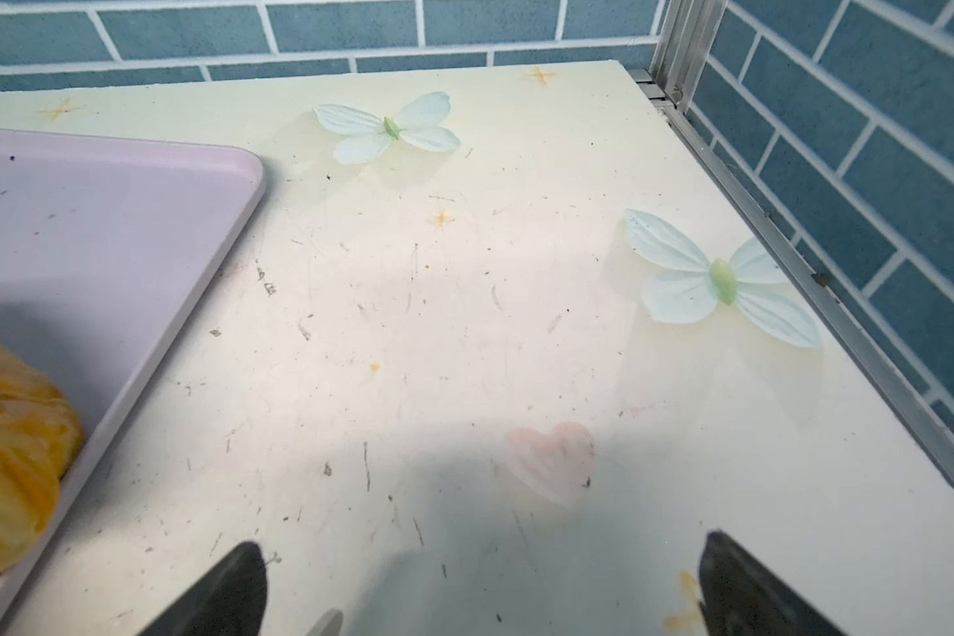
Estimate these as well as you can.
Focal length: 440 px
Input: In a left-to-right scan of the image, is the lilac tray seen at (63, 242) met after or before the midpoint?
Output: Before
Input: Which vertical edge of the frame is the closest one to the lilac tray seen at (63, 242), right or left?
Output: Left
